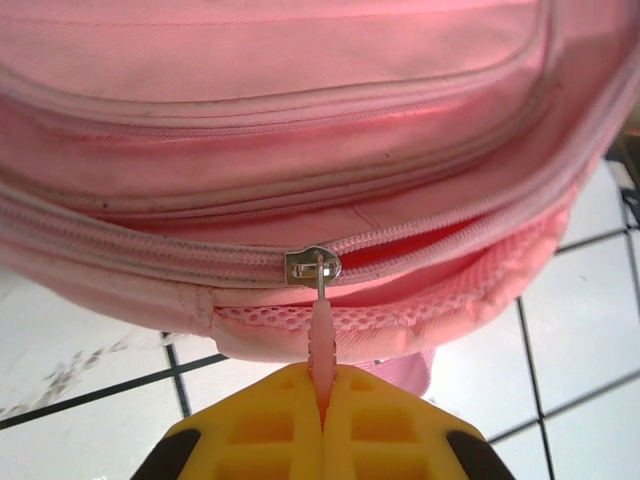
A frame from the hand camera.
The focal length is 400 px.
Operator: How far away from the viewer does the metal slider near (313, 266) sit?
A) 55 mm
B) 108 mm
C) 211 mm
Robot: B
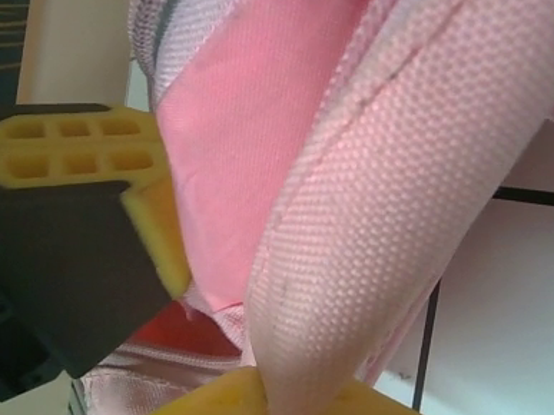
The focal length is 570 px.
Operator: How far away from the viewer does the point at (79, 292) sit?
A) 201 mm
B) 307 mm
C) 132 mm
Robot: C
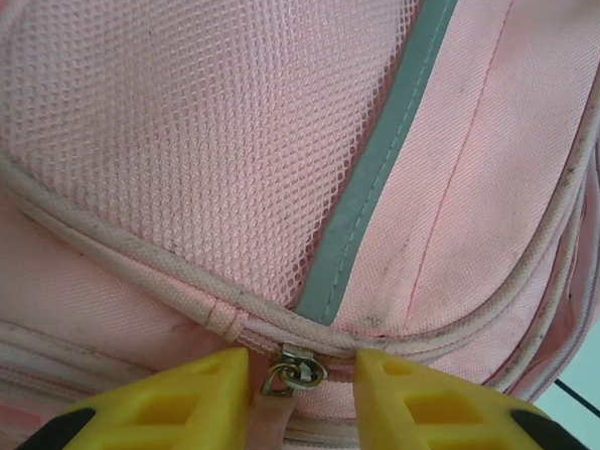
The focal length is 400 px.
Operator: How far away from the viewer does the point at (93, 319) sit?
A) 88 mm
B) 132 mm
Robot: A
